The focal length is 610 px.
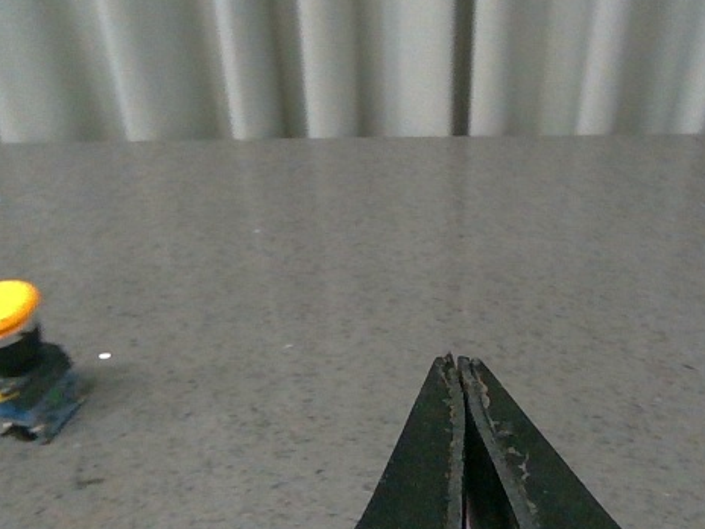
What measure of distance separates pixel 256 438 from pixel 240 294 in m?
0.128

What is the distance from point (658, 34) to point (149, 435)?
1.998 ft

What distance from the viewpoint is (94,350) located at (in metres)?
0.375

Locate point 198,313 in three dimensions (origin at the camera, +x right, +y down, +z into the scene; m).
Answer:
(-0.100, 0.032, 0.401)

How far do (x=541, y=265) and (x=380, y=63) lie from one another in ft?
1.059

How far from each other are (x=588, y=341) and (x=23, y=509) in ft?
1.005

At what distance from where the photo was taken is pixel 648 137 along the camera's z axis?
0.622m

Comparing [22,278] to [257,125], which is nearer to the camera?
[22,278]

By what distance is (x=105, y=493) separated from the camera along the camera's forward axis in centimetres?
28.9

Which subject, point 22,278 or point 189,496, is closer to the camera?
point 189,496

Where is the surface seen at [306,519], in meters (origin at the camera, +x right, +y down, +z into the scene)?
(-0.020, 0.112, 0.271)

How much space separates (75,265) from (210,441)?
0.717 feet

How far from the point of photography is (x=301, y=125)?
685 mm

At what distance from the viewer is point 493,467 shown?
73 millimetres

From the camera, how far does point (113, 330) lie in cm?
39.0

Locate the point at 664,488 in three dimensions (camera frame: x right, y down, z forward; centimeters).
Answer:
(14.3, 10.3, 27.1)

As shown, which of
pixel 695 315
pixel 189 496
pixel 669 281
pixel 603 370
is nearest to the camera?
pixel 189 496

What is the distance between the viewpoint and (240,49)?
2.025ft

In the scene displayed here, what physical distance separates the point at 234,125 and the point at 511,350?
1.431ft

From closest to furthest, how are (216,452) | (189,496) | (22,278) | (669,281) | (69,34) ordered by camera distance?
(189,496), (216,452), (669,281), (22,278), (69,34)

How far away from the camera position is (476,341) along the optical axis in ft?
1.196

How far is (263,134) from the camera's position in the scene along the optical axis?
2.224ft

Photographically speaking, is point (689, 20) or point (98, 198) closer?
point (98, 198)
